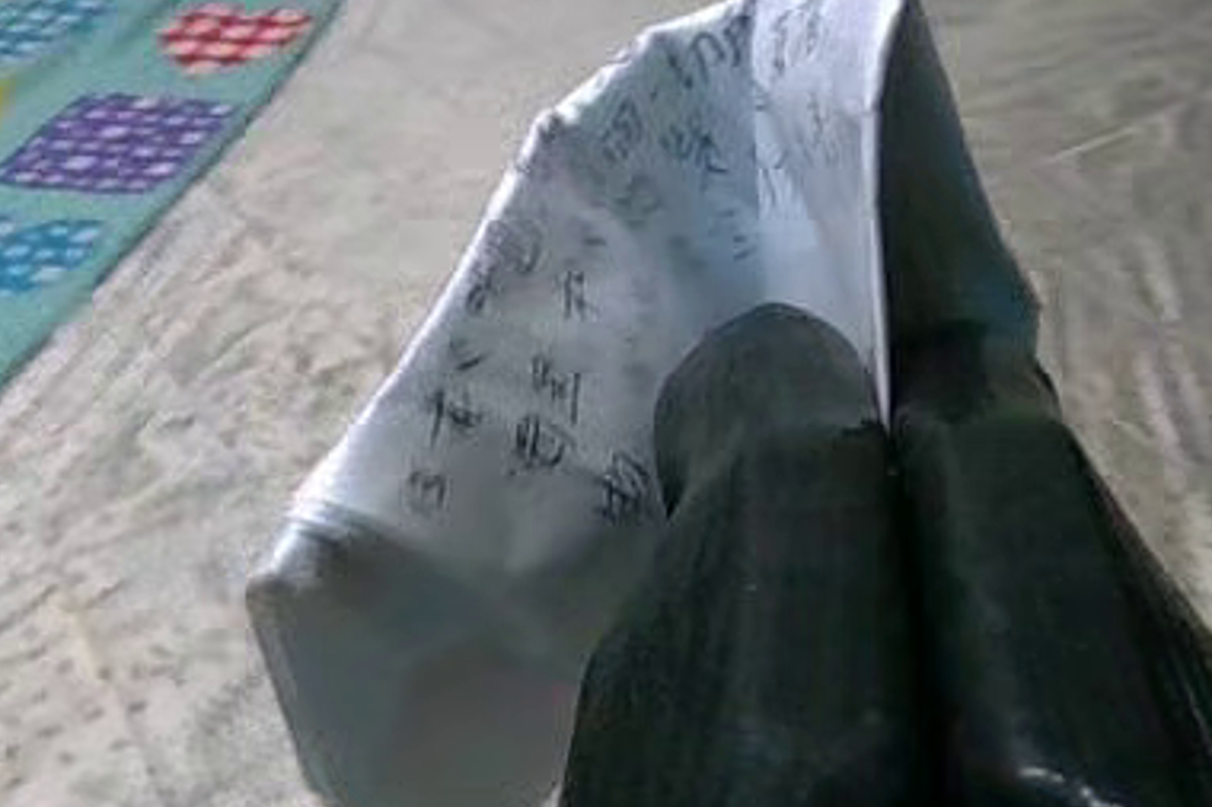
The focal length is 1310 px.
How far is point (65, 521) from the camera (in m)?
0.642
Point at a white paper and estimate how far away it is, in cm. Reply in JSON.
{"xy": [588, 397], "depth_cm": 10.2}
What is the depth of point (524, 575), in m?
0.093
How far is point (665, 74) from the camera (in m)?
0.118
